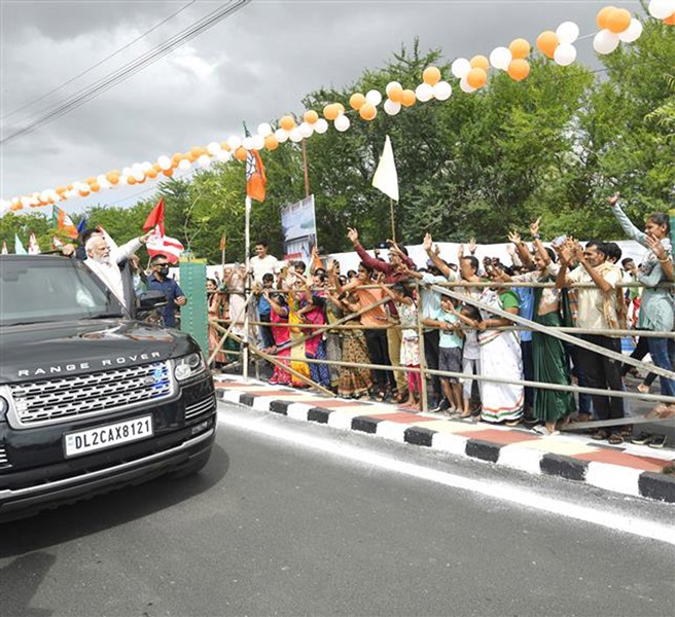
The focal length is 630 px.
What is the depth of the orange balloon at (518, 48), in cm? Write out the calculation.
Endpoints: (508, 48), (530, 48)
Actual span: about 25.9 cm
Apparent span = 530 - 508 = 22 px
Depth = focal length * actual span / apparent span = 630 * 25.9 / 22 = 741.7 cm
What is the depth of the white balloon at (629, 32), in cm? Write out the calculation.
Endpoints: (640, 22), (623, 42)
Actual span: about 27.7 cm
Apparent span = sqrt((640 - 623)^2 + (42 - 22)^2) = 26 px
Depth = focal length * actual span / apparent span = 630 * 27.7 / 26 = 671.2 cm
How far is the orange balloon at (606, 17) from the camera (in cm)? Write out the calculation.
Endpoints: (610, 5), (602, 29)
Actual span: about 25.3 cm
Apparent span = sqrt((610 - 602)^2 + (29 - 5)^2) = 25 px
Depth = focal length * actual span / apparent span = 630 * 25.3 / 25 = 637.6 cm
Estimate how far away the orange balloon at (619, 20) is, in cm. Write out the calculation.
Endpoints: (618, 8), (618, 33)
Actual span: about 25.5 cm
Apparent span = 33 - 8 = 25 px
Depth = focal length * actual span / apparent span = 630 * 25.5 / 25 = 642.6 cm
